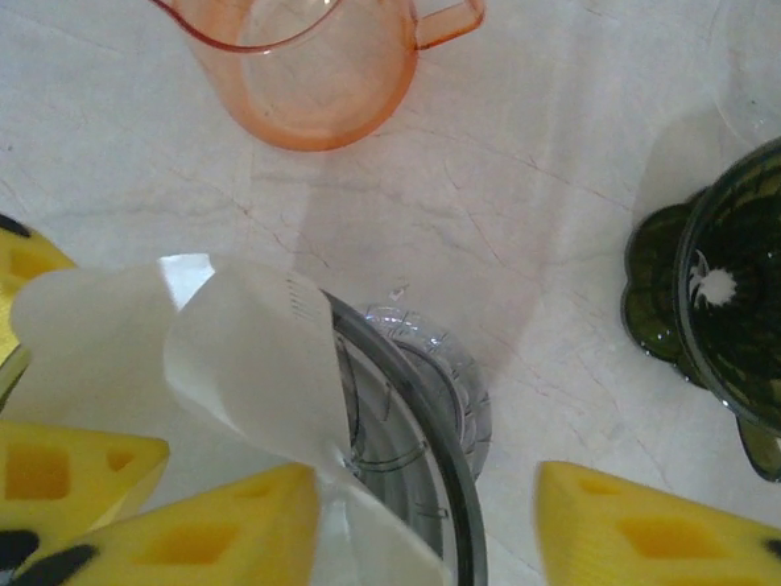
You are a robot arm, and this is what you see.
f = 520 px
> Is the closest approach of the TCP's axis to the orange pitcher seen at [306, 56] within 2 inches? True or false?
false
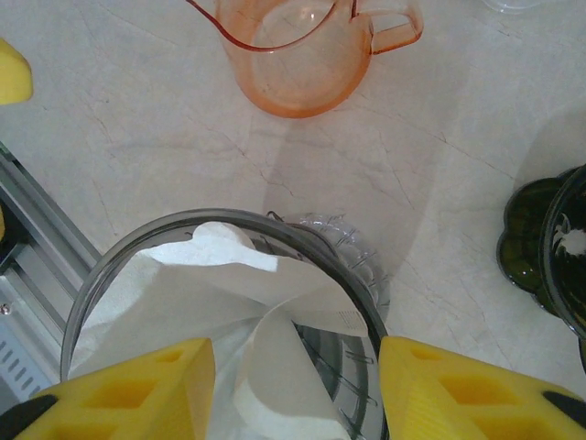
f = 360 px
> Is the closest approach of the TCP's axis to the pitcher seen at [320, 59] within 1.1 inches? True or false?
false
